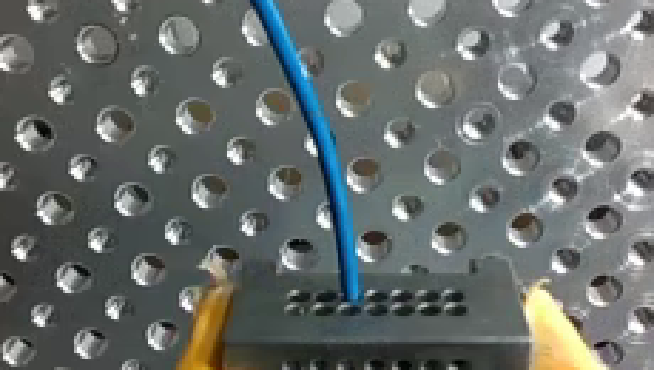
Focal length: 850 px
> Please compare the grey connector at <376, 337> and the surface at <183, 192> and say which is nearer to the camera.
Pretty sure it's the grey connector at <376, 337>.
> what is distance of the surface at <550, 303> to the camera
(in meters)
0.129 meters, roughly.
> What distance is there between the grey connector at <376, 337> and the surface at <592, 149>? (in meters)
They're about 0.125 meters apart.
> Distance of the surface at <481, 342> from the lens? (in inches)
Close to 4.4 inches.
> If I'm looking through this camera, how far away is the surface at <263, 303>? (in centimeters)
12.4 centimeters from the camera.
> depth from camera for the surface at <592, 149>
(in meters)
0.218 meters, roughly.
